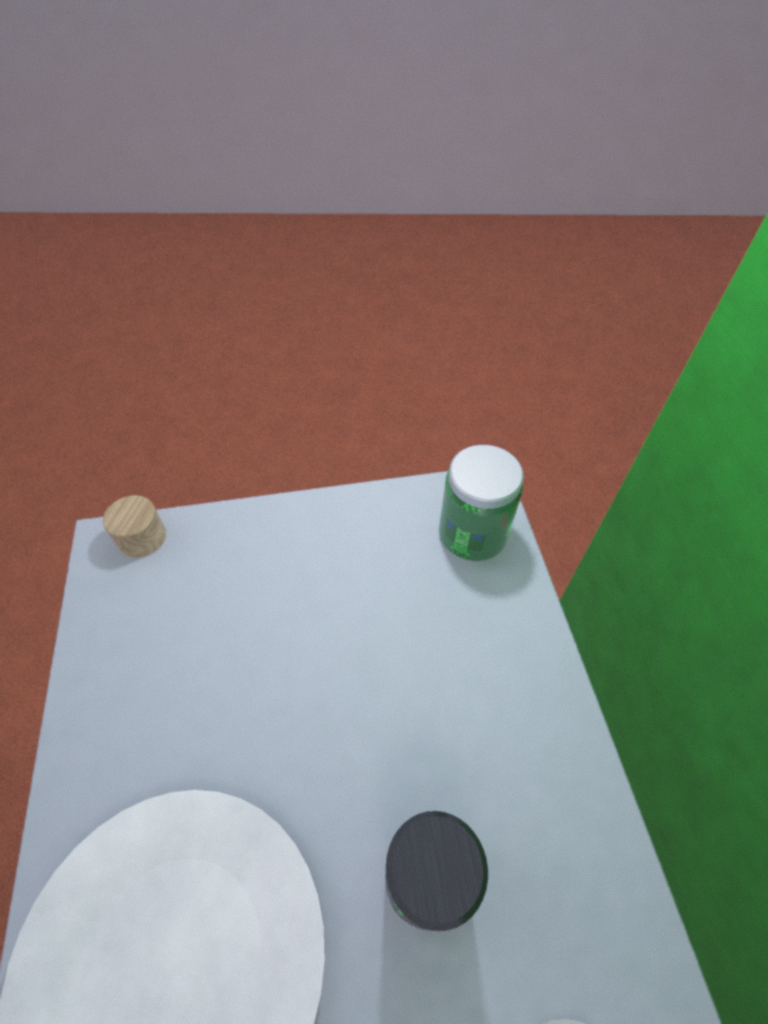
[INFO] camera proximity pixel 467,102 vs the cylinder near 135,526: the cylinder near 135,526
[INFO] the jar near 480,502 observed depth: 55cm
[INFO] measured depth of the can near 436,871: 37cm
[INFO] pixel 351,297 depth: 204cm
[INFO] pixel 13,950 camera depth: 43cm
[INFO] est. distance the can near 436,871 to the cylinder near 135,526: 44cm
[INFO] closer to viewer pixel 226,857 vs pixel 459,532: pixel 226,857
